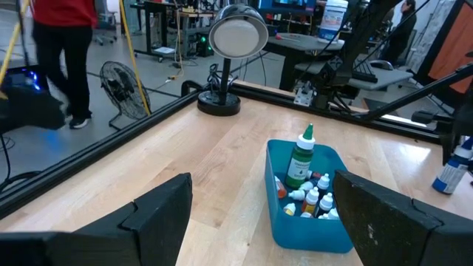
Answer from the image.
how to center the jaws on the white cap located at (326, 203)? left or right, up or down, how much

right 115 mm, down 153 mm

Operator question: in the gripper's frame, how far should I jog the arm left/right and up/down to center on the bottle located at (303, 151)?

right 90 mm, down 96 mm

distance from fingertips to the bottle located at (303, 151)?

280 mm

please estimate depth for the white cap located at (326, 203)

341 mm

